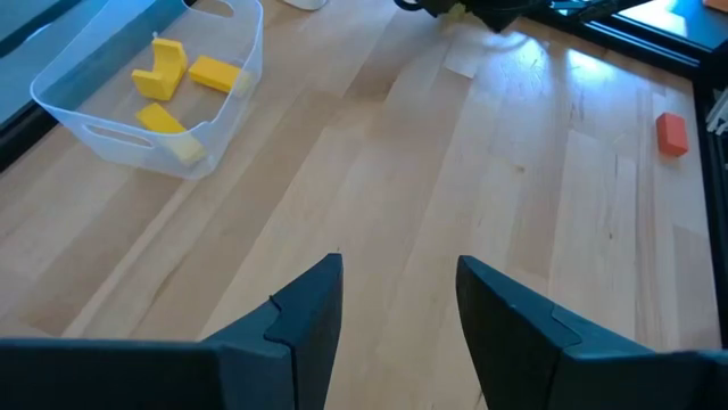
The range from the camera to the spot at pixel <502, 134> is 45.9cm.
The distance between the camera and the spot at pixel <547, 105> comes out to 50.0cm.
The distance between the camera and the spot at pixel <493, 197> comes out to 41.2cm.
